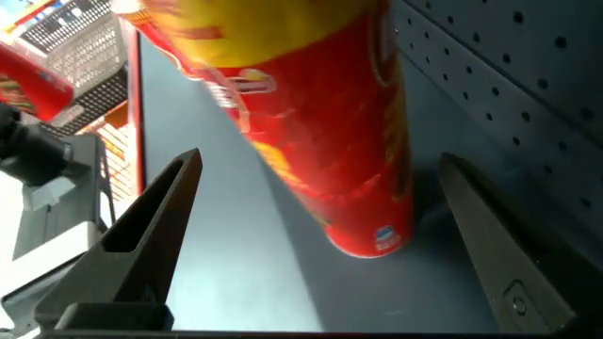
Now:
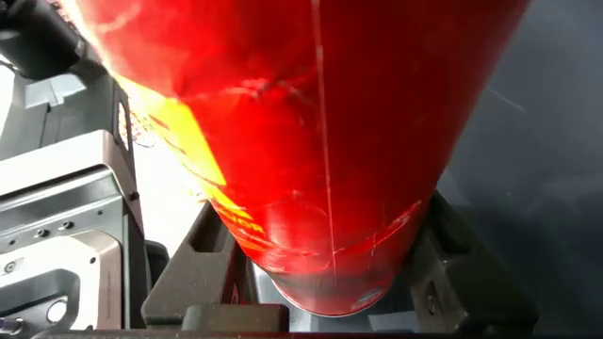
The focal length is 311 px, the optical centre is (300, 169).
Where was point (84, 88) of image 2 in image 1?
[73, 186]
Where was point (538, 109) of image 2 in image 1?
hidden
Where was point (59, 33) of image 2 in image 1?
[49, 147]
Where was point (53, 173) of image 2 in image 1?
[53, 264]
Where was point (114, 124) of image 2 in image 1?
[96, 212]
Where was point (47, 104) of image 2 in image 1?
[48, 205]
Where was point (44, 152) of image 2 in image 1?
[47, 246]
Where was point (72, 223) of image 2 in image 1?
hidden
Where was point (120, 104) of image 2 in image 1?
[101, 192]
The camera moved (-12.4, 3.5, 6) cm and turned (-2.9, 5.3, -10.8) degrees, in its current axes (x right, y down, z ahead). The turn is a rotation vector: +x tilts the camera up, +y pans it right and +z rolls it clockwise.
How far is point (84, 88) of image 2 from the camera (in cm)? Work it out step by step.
In image 1: (73, 186)
Lens distortion: small
Corrected for the turn = (73, 186) rotated by (2.9, -5.3, 10.8) degrees = (28, 122)
Disparity in x = 28 - 84 = -56 px
Pixels from centre = 28 - 300 = -272 px
Depth = (focal length * move right - pixels from centre * move ahead) / disparity = (311 * (-12.4) - (-272) * 6) / (-56) = (-3856.4 - (-1632)) / (-56) = -2224.4 / (-56) = 39.7 cm
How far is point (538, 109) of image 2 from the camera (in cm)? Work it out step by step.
In image 1: hidden, so can't triangulate
Depth: about 19.0 cm
